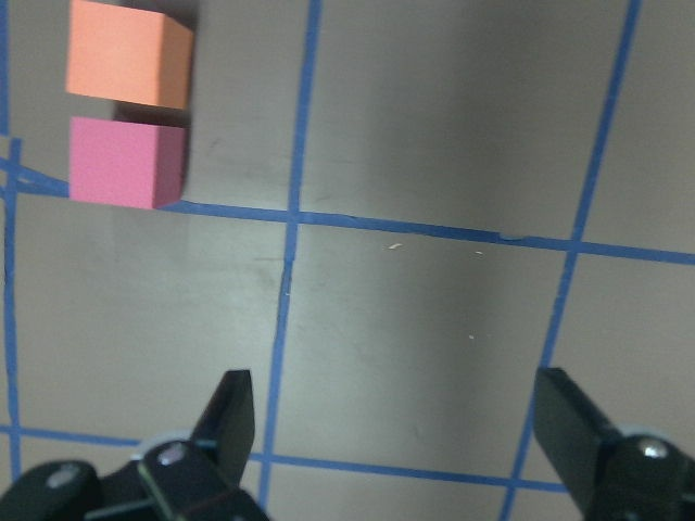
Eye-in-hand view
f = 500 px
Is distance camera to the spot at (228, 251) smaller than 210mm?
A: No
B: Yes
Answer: A
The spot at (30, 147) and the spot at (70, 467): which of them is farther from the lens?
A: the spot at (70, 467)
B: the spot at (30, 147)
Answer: B
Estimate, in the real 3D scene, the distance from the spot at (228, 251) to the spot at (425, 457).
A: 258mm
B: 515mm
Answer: A
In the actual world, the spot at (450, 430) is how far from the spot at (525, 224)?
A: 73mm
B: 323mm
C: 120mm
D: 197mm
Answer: D
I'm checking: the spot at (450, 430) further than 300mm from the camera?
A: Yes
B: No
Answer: A
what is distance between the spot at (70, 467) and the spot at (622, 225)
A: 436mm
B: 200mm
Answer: A
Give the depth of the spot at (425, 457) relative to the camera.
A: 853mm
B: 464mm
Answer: B
